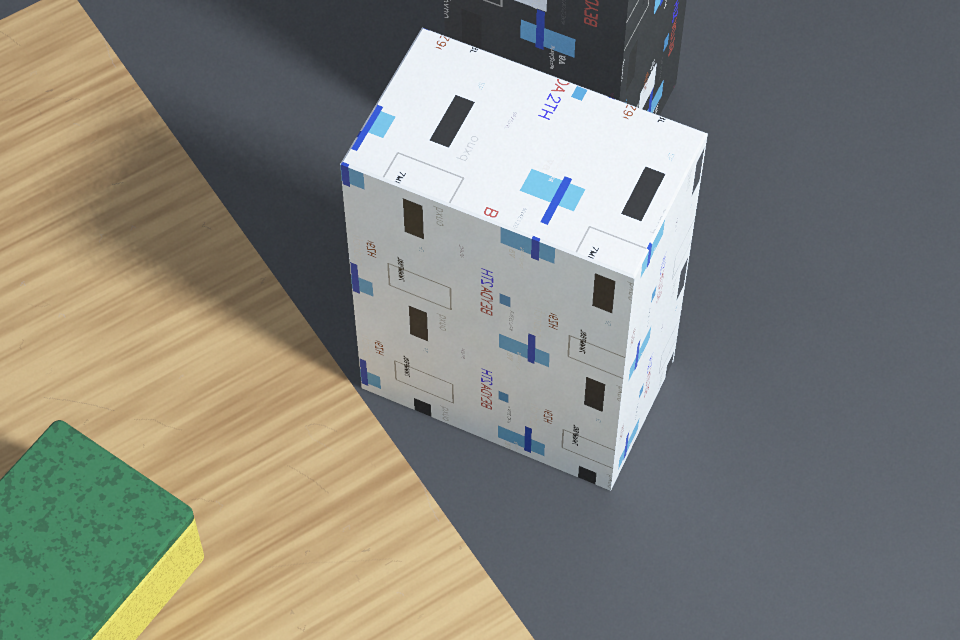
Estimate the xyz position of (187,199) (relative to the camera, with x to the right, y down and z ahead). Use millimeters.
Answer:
(-117, -48, 891)

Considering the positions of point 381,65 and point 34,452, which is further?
point 381,65

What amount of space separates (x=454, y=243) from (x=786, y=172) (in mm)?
218

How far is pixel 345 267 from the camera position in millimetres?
875

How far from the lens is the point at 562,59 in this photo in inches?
32.14

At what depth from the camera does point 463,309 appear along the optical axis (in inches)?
29.93

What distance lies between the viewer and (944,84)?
3.016 feet

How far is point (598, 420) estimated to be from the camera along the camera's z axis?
78.3cm

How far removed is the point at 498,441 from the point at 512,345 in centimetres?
7.6

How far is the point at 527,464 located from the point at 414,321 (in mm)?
82

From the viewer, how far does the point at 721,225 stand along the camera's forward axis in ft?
2.901

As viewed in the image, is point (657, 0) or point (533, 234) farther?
point (657, 0)

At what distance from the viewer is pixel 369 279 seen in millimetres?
772

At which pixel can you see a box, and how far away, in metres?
(519, 253), 0.713 metres

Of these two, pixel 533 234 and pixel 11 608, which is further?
pixel 11 608

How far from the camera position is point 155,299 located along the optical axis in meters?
0.867

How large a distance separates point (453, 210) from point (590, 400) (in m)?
0.101

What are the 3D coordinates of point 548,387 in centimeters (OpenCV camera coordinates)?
(2.4, 2.4, 77.9)
